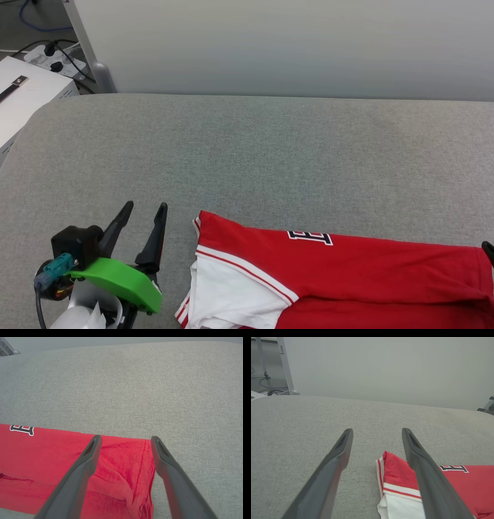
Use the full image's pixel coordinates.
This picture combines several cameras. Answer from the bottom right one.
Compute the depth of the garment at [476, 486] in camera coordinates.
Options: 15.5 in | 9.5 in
9.5 in
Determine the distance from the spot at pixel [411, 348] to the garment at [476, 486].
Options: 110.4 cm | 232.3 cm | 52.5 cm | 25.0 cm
52.5 cm
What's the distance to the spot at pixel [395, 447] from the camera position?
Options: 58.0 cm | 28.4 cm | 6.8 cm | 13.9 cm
28.4 cm
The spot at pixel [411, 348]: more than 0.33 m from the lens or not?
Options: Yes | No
Yes
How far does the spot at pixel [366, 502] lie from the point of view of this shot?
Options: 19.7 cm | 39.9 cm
19.7 cm
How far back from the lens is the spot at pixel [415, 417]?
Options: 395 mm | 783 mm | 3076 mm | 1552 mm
395 mm
